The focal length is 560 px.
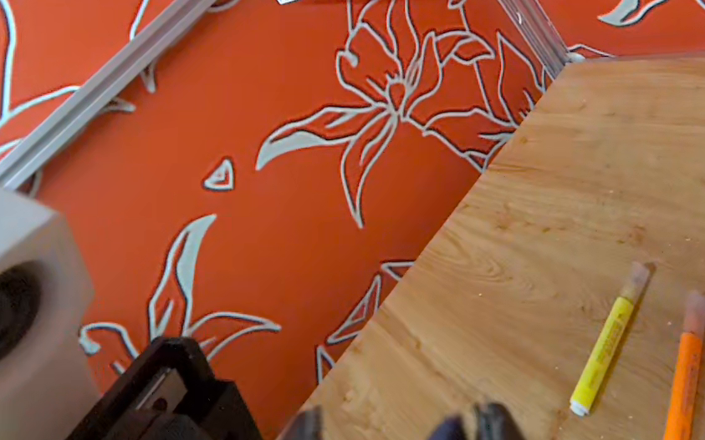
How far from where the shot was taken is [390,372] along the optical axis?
67.8 cm

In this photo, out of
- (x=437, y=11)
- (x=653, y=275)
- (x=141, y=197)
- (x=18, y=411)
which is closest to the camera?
(x=18, y=411)

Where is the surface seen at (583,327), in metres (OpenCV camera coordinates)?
(0.213, 0.089, 0.521)

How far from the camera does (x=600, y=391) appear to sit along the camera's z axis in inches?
18.52

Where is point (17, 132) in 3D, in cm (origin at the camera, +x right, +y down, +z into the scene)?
(-35.5, -9.4, 62.9)

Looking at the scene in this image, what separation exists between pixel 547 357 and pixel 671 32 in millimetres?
429

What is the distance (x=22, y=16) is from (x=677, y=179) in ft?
2.301

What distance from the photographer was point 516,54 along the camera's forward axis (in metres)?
0.848

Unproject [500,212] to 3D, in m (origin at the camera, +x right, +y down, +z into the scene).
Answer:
(0.192, -0.012, 0.715)

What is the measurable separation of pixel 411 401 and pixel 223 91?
400mm

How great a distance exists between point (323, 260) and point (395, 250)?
10.9cm

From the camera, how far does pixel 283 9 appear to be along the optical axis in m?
0.703

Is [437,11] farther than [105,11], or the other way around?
[437,11]

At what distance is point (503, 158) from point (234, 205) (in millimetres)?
372

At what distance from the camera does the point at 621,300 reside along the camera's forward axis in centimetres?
49.0

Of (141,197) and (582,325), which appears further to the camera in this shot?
(141,197)

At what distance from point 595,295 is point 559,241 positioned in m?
0.087

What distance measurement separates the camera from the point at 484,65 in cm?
83.1

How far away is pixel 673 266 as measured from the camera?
1.594 ft

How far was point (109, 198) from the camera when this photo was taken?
0.674 m

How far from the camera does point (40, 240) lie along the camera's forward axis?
0.110m

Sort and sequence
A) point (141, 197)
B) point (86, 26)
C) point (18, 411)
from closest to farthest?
point (18, 411)
point (86, 26)
point (141, 197)

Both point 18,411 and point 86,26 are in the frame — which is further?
point 86,26
